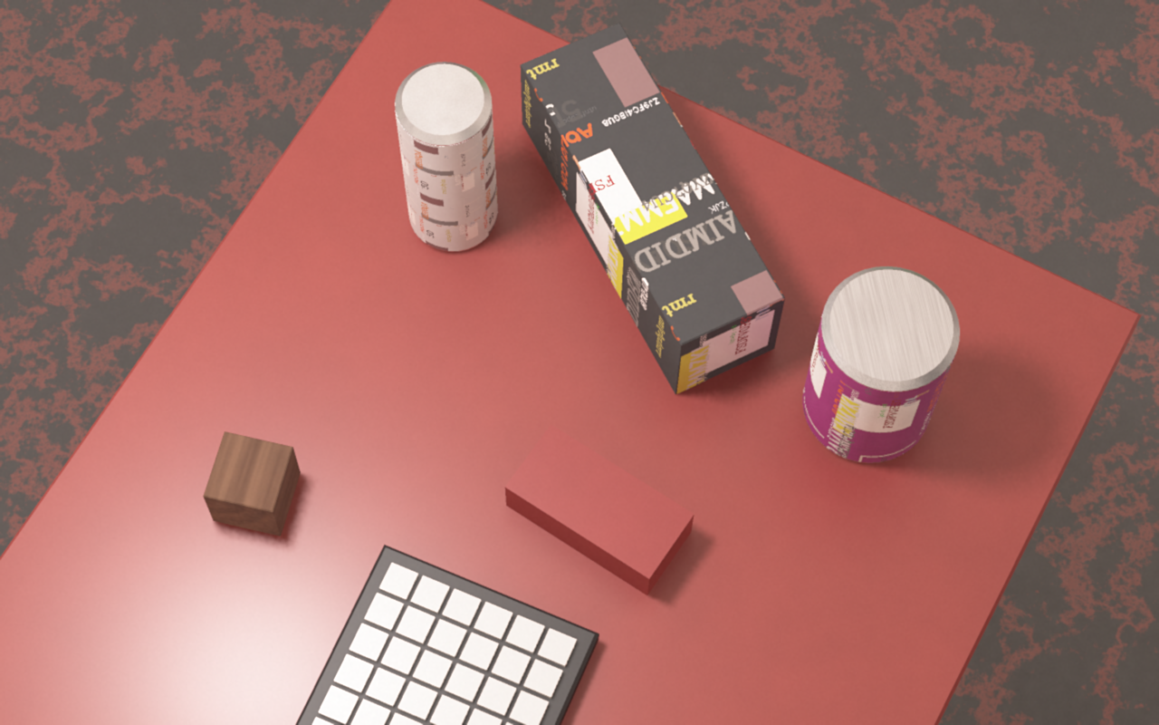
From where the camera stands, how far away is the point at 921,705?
1.20 meters

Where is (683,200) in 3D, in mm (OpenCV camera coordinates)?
(59, -92, 1252)

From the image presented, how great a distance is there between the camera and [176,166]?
2250 millimetres

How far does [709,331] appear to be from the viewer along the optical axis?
1.22 m

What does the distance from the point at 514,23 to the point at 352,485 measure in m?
0.32

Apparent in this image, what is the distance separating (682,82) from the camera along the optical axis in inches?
90.40

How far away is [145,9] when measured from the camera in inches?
91.64

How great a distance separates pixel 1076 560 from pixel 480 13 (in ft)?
3.17

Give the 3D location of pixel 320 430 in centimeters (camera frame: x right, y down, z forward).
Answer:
(-14.9, 3.9, 126.7)

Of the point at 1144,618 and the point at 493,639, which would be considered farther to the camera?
the point at 1144,618

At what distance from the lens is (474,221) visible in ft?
4.21

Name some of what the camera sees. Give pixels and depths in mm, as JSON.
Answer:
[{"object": "box", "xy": [650, 208], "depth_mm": 1250}, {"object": "can", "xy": [447, 155], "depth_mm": 1207}]

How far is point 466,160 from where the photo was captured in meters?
1.22

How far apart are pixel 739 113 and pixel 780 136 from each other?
4.9cm

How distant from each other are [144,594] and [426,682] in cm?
16.9

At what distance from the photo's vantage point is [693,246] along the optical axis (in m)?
1.24

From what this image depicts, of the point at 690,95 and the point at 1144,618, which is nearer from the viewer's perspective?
the point at 1144,618

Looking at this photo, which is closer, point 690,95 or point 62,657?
point 62,657
